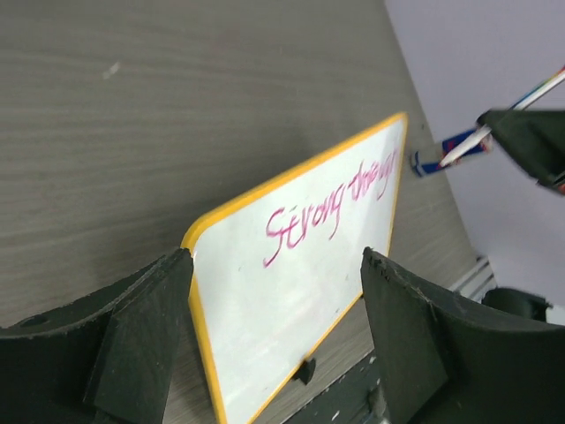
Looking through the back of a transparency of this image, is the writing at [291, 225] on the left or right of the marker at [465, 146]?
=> Right.
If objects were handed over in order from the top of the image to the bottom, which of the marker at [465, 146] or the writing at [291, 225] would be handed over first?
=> The marker.
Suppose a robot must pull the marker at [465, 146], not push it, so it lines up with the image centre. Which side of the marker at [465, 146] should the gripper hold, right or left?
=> Left.
